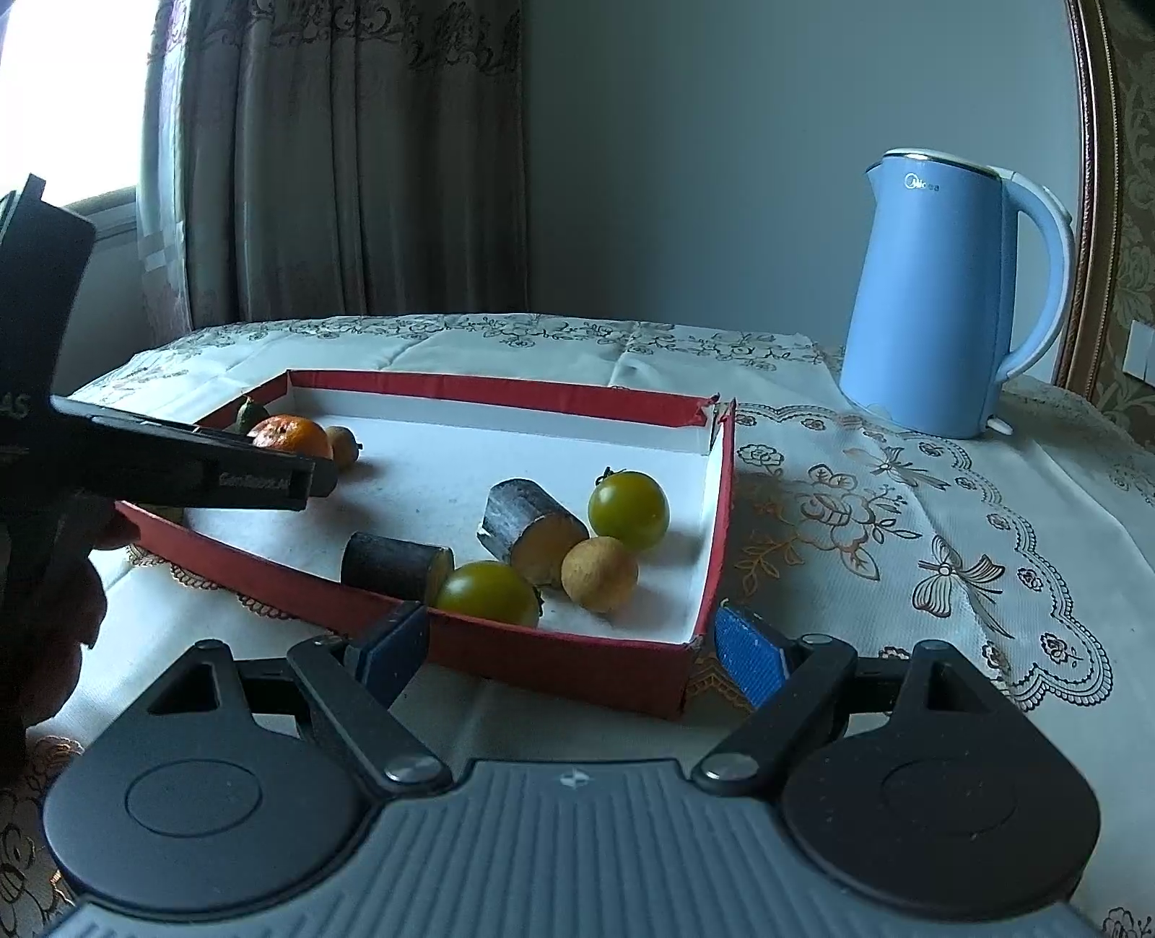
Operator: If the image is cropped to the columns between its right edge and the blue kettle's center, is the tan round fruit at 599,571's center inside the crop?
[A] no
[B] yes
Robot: A
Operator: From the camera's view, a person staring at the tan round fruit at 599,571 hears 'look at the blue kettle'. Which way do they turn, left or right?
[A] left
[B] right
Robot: B
